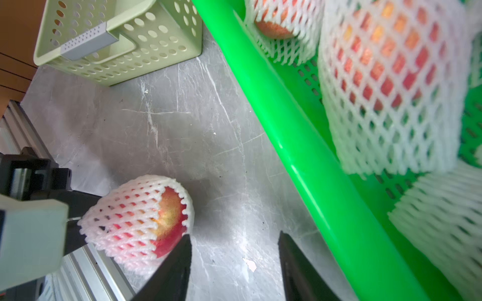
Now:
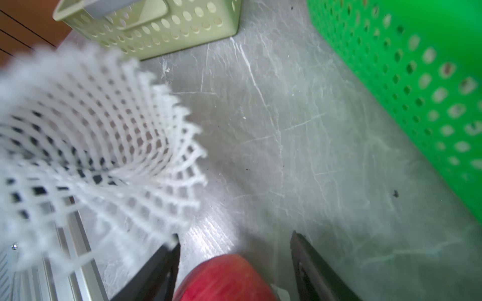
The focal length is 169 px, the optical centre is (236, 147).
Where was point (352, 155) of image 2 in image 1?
hidden
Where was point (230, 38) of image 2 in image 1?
[196, 57]
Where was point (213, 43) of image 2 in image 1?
[182, 63]
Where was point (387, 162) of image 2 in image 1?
hidden
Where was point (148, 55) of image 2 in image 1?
[127, 78]
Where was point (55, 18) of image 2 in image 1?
[36, 63]
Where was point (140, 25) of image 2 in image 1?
[114, 58]
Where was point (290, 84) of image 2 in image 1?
[248, 101]
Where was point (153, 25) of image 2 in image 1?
[125, 57]
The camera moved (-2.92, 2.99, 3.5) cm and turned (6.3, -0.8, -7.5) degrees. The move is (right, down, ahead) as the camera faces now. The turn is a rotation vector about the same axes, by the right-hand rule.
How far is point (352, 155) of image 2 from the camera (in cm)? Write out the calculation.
Same point in image 1: hidden, so can't triangulate
Depth ≈ 11.9 cm
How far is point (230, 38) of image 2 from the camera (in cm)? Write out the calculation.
Same point in image 1: (196, 57)
Lens distortion: small, but non-square pixels can throw off triangulation
Depth ≈ 19.9 cm
